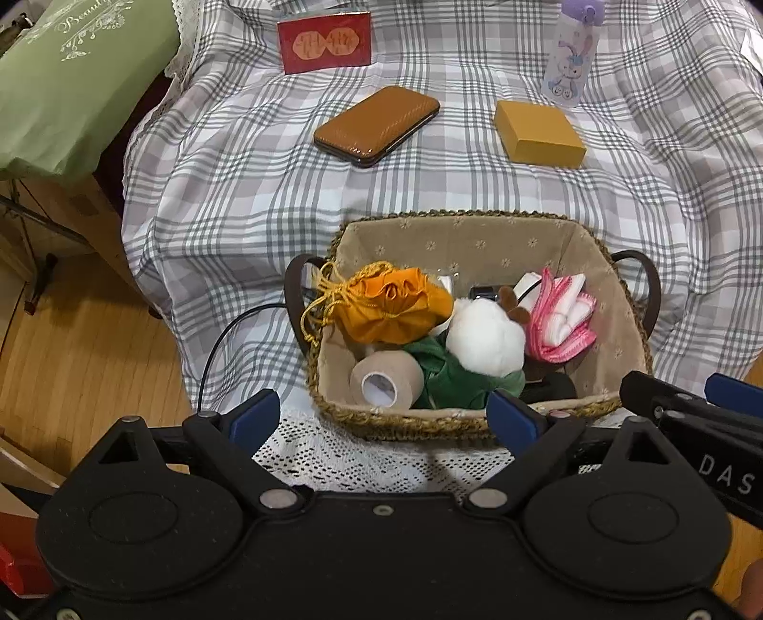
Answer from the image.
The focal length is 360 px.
Question: I need to know which of the checked cloth at 238,190 and the red card at 324,42 is farther from the camera.
Answer: The red card.

Question: The orange drawstring pouch at 395,305 or the brown case at 376,127: which one is farther away from the camera?
Answer: The brown case.

Question: So how far away from us is the purple cartoon bottle at 570,52 in this picture, in cm?
Answer: 33.2cm.

Question: Which of these is closer to the viewer: the yellow box at 539,133 or the beige tape roll at 386,378?
Answer: The beige tape roll.

Question: From the image, estimate how long the orange drawstring pouch at 395,305 really is. (in cm)
Answer: 9.0cm.

